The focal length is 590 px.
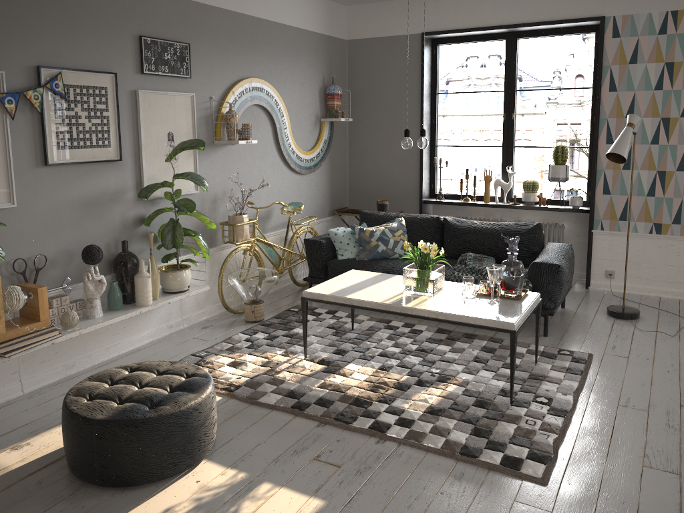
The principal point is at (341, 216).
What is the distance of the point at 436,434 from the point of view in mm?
3087

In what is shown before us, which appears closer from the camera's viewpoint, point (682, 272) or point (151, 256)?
point (151, 256)

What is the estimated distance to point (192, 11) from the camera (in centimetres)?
471

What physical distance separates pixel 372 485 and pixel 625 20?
4.81 m

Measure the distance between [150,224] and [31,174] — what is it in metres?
1.02

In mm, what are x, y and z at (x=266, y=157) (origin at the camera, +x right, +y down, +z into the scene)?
(-730, -560, 5688)

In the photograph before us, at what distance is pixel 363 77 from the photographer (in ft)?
22.5

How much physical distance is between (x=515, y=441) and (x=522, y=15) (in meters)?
4.37

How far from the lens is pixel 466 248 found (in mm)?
5290

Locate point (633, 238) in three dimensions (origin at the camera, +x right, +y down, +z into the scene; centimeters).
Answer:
(280, 21, 567)

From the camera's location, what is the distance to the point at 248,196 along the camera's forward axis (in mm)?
5495

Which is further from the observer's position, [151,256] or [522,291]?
[151,256]

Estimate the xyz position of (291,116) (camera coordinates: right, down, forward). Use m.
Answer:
(-0.51, -1.01, 6.01)

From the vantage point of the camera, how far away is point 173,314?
4748 mm

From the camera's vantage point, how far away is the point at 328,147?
6630 mm

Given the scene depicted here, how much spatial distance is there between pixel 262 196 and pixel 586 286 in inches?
131

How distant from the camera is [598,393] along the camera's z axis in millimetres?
3587

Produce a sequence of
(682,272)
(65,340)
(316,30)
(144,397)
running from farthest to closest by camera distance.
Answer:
(316,30)
(682,272)
(65,340)
(144,397)

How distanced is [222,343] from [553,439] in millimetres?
2432

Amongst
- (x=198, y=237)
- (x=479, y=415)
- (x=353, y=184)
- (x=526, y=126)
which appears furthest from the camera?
(x=526, y=126)

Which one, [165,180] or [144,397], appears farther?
[165,180]

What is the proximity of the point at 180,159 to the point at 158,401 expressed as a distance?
233cm

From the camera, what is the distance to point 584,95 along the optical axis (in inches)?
1343
